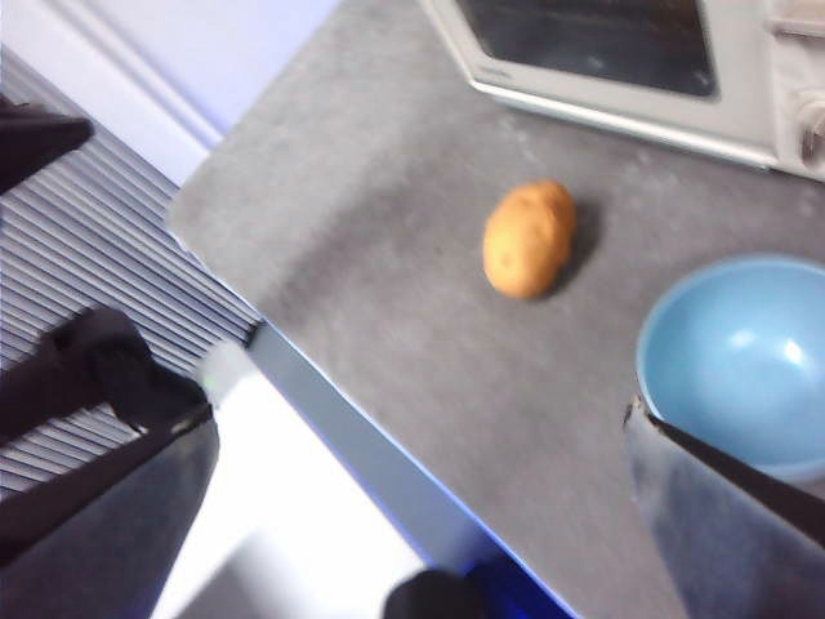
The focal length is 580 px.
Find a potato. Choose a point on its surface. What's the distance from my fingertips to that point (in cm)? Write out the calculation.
Where the fingertips would meet: pixel (422, 419), depth ≈ 13.4 cm
Potato: pixel (527, 237), depth ≈ 42.5 cm
Ahead = object depth - fingertip depth = 42.5 - 13.4 = 29.1 cm
Right of the fingertips ≈ 7.7 cm
Down from the fingertips ≈ -7.7 cm
Total distance = √(ahead² + right² + down²) = √(29.1² + 7.7² + (-7.7)²) = 31.1 cm
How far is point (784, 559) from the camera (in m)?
0.08
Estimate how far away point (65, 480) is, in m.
0.09
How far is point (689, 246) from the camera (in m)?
0.42
